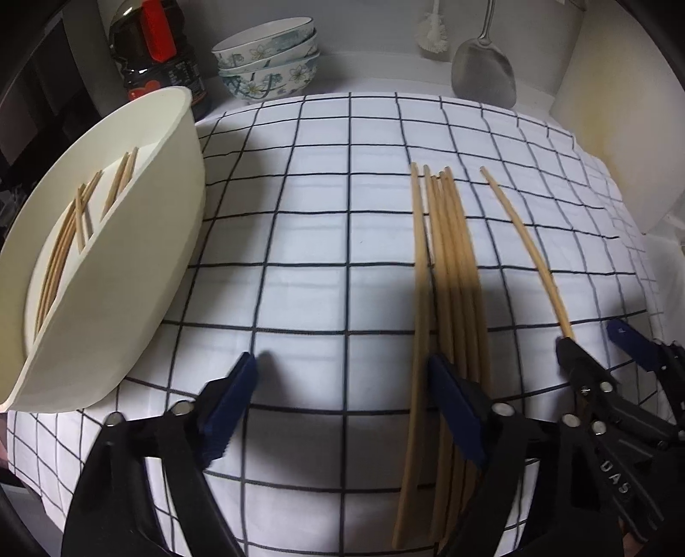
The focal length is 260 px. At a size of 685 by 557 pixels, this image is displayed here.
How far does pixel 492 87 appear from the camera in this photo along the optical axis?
8.12 inches

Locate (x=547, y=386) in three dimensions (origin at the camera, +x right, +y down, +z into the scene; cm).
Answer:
(11.6, 5.7, 10.8)

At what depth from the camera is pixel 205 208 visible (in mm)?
171

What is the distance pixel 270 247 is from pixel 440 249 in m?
0.10

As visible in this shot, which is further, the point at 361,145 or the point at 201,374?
the point at 361,145

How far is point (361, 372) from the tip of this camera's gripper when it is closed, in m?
0.02

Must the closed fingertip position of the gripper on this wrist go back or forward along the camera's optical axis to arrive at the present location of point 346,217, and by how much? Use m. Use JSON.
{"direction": "forward", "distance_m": 0.030}

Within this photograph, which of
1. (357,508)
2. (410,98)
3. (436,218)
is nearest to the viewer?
(357,508)

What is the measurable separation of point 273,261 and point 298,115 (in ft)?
0.53

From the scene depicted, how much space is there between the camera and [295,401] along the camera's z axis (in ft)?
0.37

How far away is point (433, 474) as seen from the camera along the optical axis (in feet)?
0.31

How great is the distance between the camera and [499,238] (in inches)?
5.97

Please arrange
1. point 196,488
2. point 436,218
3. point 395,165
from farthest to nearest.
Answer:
point 395,165, point 436,218, point 196,488

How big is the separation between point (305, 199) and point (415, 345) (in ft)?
0.38

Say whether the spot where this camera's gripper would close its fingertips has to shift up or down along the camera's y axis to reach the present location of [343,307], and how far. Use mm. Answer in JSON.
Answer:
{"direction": "up", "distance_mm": 24}

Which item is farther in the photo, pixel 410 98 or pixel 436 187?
pixel 410 98

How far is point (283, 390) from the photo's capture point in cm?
11.6

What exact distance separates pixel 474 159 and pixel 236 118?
237 millimetres

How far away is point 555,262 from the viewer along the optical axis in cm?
14.3

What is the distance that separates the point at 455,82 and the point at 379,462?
1.195 feet

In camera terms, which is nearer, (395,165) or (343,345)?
(343,345)

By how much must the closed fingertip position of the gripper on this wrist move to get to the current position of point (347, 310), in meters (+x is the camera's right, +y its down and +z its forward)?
(0.003, -0.023, 0.003)

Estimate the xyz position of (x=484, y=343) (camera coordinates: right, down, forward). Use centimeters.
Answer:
(7.4, 2.9, 12.0)

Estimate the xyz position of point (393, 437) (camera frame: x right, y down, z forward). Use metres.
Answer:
(0.023, 0.068, 0.104)

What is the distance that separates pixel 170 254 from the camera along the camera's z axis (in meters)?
0.11

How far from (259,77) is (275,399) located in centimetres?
27.9

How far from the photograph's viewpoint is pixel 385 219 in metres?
0.16
